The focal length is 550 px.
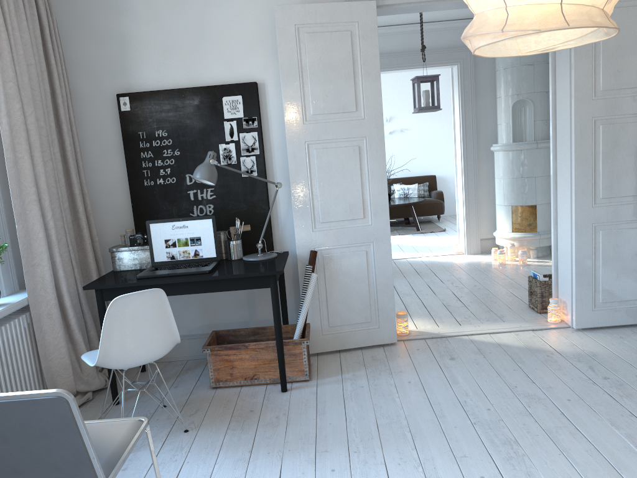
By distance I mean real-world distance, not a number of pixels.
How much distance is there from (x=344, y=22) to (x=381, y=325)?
206 cm

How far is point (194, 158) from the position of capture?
3.77m

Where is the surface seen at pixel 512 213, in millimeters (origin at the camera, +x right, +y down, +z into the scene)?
(2255, -410, 6399)

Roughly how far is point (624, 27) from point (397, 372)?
8.79ft

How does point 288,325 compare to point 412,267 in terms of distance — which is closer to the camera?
point 288,325

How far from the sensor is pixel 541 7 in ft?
3.58

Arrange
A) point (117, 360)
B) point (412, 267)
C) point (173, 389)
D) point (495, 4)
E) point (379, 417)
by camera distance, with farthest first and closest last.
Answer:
point (412, 267) → point (173, 389) → point (379, 417) → point (117, 360) → point (495, 4)

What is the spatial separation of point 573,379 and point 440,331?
1.12m

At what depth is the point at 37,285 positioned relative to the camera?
3131mm

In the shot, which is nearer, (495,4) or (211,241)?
(495,4)

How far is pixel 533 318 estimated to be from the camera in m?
4.31

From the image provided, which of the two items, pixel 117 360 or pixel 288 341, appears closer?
pixel 117 360

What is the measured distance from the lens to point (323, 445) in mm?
2684

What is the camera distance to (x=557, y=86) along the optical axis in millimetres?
3934

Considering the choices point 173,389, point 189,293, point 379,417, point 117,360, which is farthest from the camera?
point 173,389

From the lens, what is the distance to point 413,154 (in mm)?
10728

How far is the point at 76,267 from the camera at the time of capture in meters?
3.46

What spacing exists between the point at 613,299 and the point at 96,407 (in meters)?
3.53

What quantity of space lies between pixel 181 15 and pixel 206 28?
18 cm

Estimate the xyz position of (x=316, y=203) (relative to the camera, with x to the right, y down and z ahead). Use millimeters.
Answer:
(-15, -311, 3735)

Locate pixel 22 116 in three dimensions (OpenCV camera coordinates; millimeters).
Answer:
(-1623, -726, 3026)

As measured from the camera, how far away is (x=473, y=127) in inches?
264

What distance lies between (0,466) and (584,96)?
3.77 meters
